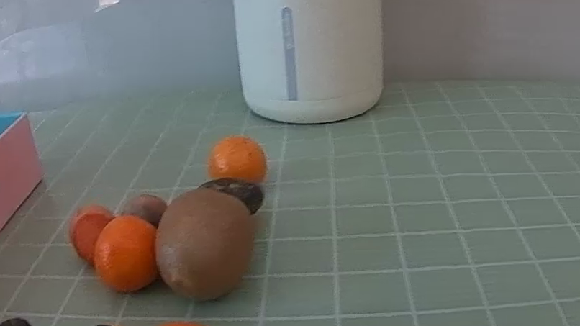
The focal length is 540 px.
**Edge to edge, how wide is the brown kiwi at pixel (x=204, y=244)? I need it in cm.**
4.6 cm

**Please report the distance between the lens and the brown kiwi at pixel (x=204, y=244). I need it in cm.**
24.1 cm

